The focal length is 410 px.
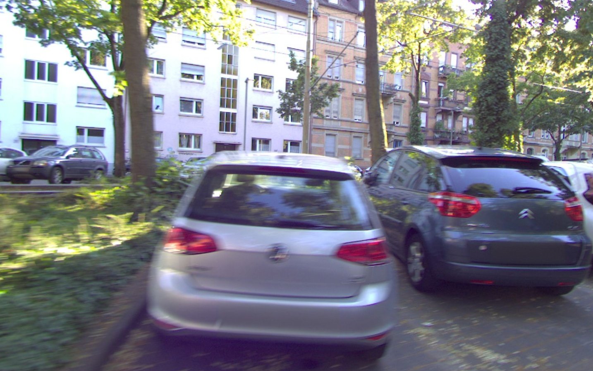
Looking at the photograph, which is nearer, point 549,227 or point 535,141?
point 549,227

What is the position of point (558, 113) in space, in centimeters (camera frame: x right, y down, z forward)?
(2515, -668, 3997)

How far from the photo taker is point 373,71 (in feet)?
33.0

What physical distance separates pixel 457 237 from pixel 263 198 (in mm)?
2411

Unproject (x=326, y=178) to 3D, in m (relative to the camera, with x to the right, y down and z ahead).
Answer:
(0.20, -0.05, 2.80)

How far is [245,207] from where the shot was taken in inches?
102

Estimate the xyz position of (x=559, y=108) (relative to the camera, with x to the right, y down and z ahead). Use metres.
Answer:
(24.67, -7.01, 38.94)

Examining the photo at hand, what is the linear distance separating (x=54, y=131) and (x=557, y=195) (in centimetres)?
3103

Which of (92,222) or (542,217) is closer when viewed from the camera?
(542,217)

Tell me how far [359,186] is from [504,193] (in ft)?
6.97

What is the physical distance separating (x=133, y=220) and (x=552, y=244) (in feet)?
16.0

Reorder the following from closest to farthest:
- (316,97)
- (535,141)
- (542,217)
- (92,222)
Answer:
1. (542,217)
2. (92,222)
3. (316,97)
4. (535,141)

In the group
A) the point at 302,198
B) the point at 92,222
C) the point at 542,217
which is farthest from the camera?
the point at 92,222

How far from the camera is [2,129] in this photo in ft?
86.5

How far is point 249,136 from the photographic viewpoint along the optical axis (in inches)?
1410

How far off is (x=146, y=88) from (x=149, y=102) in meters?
0.25

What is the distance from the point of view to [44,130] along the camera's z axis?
27658 mm

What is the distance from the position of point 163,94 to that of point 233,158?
31345 millimetres

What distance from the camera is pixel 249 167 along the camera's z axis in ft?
9.06

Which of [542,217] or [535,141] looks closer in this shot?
[542,217]

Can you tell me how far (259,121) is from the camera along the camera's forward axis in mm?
36251

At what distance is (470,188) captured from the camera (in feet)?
14.1

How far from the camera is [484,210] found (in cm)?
425
